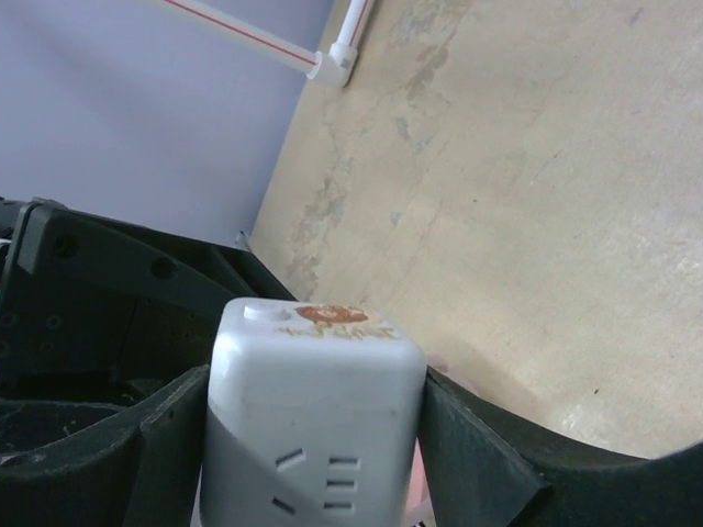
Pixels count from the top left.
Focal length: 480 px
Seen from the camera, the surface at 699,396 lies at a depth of 9.4 inches.
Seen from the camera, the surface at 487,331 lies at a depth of 13.8 inches.
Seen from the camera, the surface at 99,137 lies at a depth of 25.1 inches.
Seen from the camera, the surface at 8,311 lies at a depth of 6.0 inches.
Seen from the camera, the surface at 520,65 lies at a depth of 14.6 inches.
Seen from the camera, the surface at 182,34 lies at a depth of 24.8 inches.
